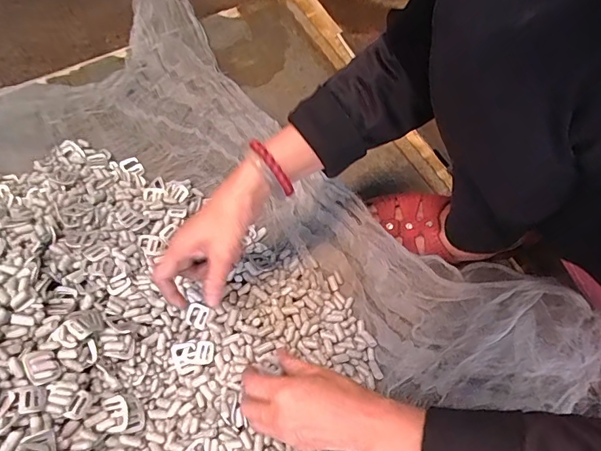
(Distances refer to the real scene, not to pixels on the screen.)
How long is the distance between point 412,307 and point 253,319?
0.174m

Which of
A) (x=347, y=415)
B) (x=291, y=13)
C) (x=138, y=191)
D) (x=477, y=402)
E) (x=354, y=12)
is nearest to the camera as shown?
(x=347, y=415)

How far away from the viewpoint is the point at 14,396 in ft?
1.245

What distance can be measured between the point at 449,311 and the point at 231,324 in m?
0.238

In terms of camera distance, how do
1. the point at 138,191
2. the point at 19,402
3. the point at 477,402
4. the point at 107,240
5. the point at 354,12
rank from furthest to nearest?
the point at 354,12 > the point at 138,191 > the point at 107,240 > the point at 477,402 > the point at 19,402

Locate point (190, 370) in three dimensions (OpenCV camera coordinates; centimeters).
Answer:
(-11.9, 15.8, 46.5)

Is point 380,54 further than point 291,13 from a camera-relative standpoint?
No

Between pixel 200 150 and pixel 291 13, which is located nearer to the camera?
pixel 200 150

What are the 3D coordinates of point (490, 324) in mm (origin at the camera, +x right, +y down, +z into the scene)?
(205, 106, 452)

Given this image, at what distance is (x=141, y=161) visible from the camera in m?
0.625

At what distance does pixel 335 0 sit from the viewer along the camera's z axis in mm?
1056

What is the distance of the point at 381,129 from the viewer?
0.412m

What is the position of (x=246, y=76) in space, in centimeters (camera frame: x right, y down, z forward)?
(-8.6, -23.9, 71.8)

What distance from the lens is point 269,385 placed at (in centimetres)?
37.2

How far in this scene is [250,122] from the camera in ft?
2.090

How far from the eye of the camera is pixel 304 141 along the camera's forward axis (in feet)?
1.313

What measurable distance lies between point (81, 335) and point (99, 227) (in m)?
0.144

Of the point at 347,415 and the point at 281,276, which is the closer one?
the point at 347,415

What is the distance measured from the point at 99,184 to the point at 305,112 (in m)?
0.333

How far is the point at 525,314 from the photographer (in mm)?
438

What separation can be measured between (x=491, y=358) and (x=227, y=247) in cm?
29.8

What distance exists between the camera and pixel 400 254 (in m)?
0.467

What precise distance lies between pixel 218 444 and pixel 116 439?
9.6cm
